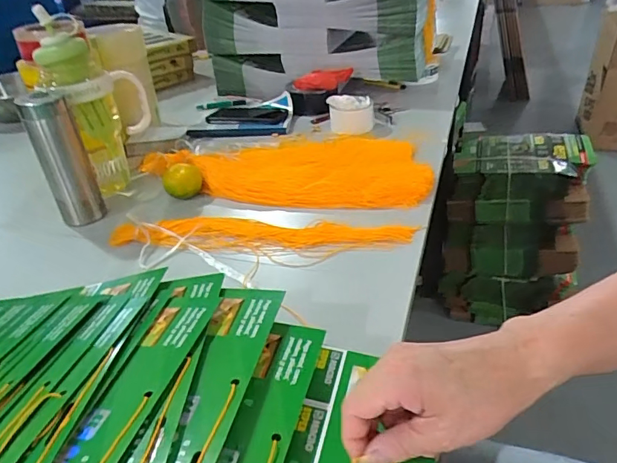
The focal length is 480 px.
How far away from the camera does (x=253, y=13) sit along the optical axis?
106.5 cm

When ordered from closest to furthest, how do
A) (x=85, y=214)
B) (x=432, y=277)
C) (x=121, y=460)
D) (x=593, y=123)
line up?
(x=121, y=460)
(x=85, y=214)
(x=432, y=277)
(x=593, y=123)

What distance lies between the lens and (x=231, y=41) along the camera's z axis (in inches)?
43.29

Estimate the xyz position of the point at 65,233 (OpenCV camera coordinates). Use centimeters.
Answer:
(-34.7, 0.2, 68.6)

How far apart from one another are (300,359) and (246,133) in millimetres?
632

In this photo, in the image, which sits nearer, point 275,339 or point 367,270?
point 275,339

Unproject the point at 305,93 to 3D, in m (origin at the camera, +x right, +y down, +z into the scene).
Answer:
(-0.006, -0.281, 0.981)

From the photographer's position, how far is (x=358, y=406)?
30.4 cm

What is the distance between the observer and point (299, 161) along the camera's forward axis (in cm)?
79.5

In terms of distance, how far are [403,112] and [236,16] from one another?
0.442 meters

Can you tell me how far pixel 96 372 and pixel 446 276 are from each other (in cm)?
118.9

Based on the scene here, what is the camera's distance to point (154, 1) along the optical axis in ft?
6.752

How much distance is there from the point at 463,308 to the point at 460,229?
0.265 m

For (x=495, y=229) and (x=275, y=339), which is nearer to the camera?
(x=275, y=339)

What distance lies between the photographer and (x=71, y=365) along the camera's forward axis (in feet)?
1.243

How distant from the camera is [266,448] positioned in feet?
1.082

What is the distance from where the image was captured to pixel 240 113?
1005 millimetres

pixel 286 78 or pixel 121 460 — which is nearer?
pixel 121 460

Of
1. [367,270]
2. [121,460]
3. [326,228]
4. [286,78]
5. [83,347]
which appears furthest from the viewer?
[286,78]

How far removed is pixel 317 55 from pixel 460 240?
25.87 inches

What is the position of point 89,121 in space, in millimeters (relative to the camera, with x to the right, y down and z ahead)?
(-333, -167, 732)

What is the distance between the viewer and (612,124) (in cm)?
211.4

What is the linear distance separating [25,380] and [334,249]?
1.166ft
